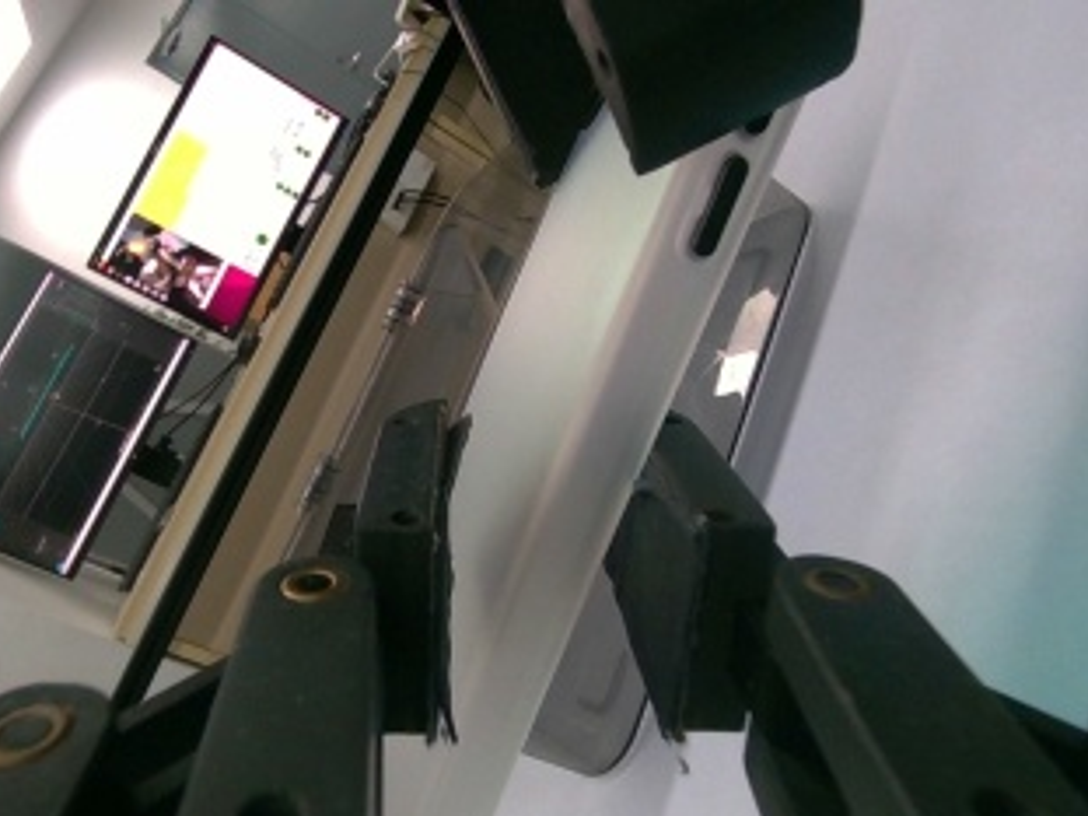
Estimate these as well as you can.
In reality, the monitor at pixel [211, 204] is 0.33 metres wide.
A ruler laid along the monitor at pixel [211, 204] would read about 0.63 metres.
